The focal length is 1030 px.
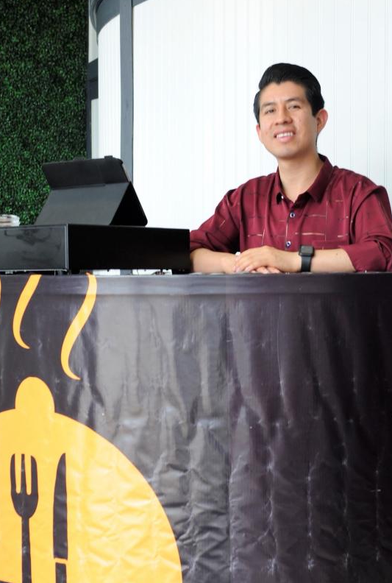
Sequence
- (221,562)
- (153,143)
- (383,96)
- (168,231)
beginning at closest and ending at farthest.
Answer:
(221,562) < (168,231) < (383,96) < (153,143)

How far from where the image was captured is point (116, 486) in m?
2.04

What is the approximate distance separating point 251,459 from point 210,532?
0.16 meters

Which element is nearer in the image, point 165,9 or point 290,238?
point 290,238

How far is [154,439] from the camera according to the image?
2.02 metres

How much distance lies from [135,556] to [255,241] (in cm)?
113

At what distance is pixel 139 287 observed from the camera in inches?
80.0

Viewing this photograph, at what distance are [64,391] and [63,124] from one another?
3.97 metres

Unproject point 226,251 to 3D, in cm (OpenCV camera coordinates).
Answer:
(9, -12, 297)

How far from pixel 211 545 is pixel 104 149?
2203 mm

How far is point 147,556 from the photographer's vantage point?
2014 mm

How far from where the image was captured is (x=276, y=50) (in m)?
3.14

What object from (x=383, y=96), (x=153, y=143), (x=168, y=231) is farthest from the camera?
(x=153, y=143)

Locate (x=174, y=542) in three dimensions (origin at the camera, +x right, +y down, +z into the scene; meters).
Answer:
(-0.04, 0.49, 2.00)

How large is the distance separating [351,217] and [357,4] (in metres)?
0.72

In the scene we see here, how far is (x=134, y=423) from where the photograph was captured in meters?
2.04

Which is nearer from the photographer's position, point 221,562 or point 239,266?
point 221,562

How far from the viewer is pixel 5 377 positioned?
85.9 inches

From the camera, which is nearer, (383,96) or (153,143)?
(383,96)

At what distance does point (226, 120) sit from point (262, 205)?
19.7 inches

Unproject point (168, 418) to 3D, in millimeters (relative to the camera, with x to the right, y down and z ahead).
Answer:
(-55, 250, 2023)

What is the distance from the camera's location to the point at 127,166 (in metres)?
3.65

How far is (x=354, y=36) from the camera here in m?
3.01
